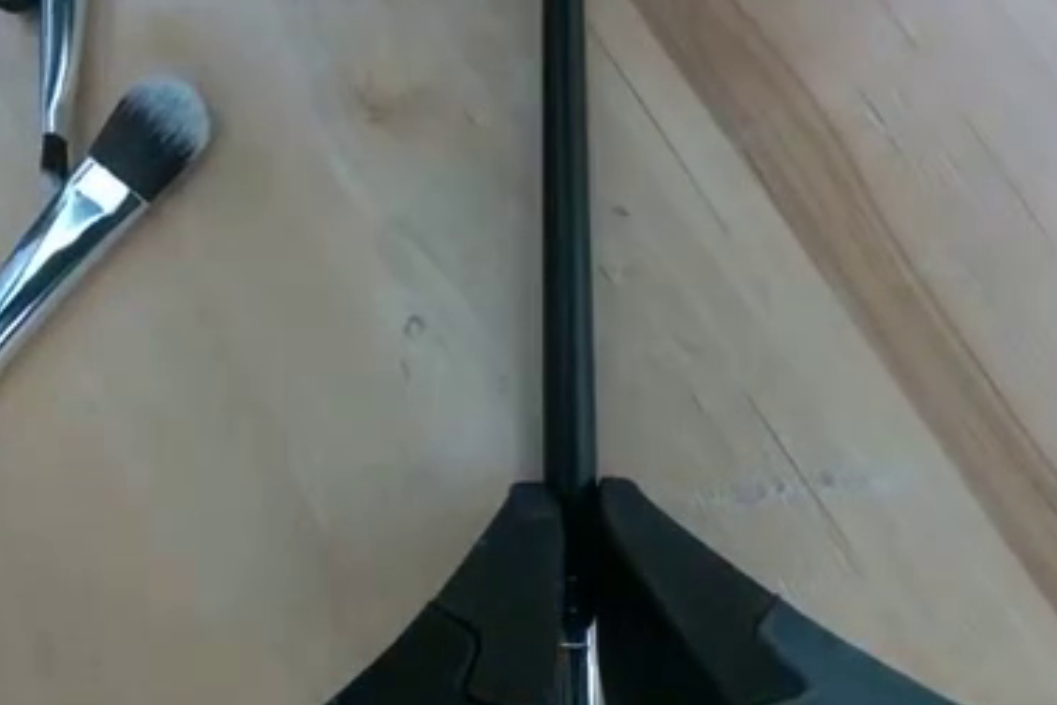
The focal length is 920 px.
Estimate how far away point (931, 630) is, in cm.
9.1
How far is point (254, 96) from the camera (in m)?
0.093
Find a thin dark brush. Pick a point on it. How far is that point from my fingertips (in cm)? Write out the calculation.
Where the fingertips would meet: pixel (592, 539), depth ~ 10.9 cm
Thin dark brush: pixel (156, 133), depth ~ 9.2 cm
Forward = object depth - fingertip depth = 9.2 - 10.9 = -1.7 cm
Right of the fingertips ~ -4.5 cm
Down from the fingertips ~ -4.4 cm
Total distance = sqrt(forward**2 + right**2 + down**2) = sqrt((-1.7)**2 + (-4.5)**2 + (-4.4)**2) = 6.5 cm
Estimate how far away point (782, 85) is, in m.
0.093
